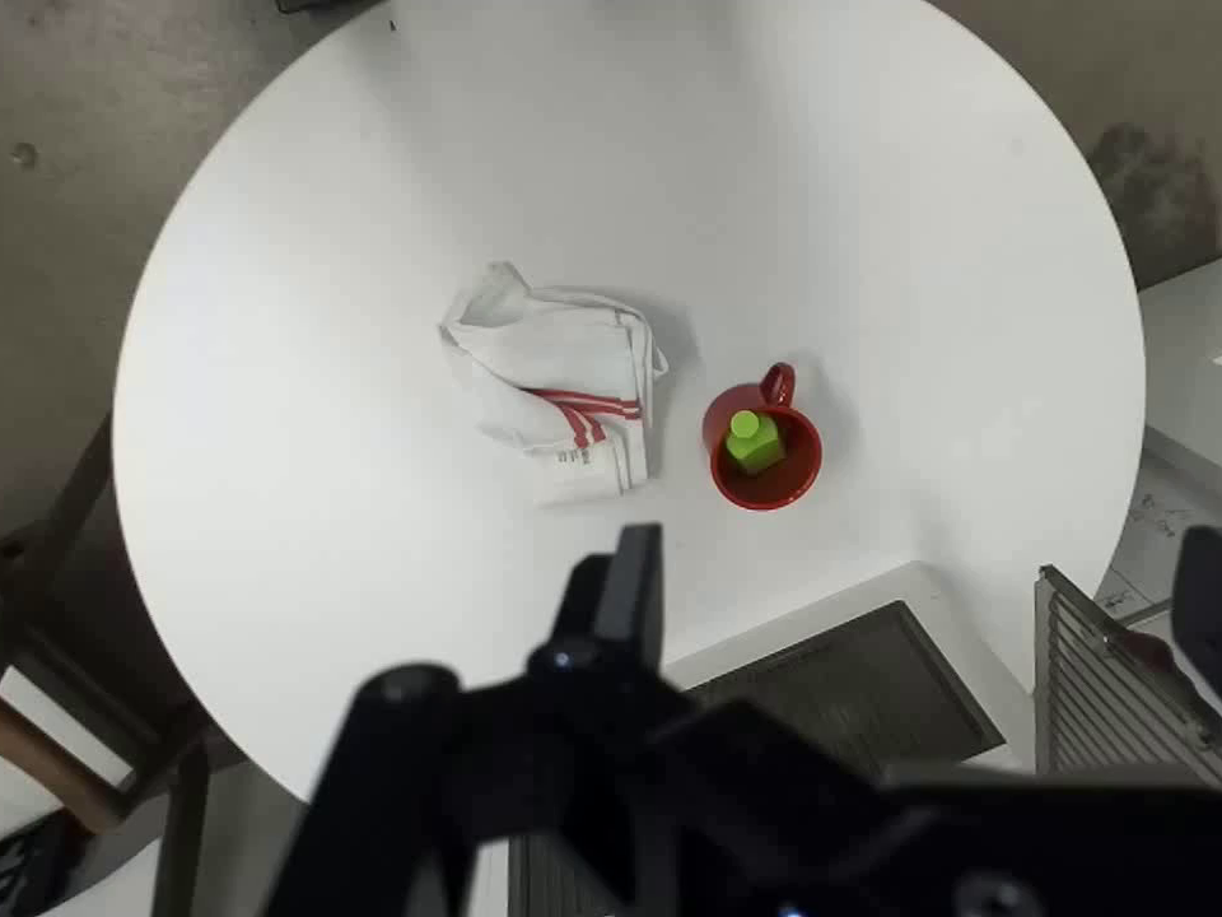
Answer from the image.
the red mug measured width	0.096 metres.
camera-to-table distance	0.765 metres.
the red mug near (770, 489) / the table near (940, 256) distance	0.244 metres.
